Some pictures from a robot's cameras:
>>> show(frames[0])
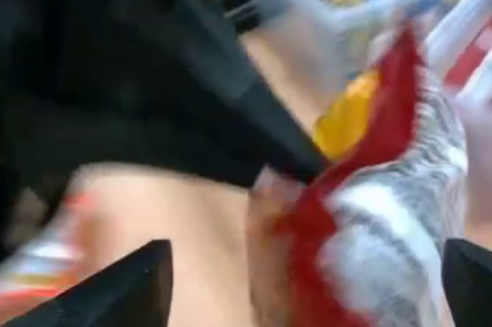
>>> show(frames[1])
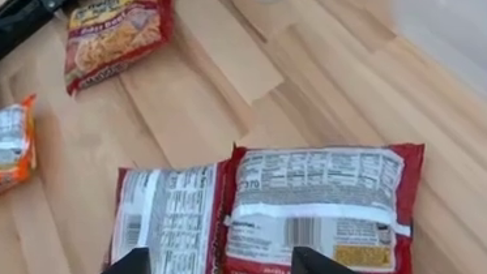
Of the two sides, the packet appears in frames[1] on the left.
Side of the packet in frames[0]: right.
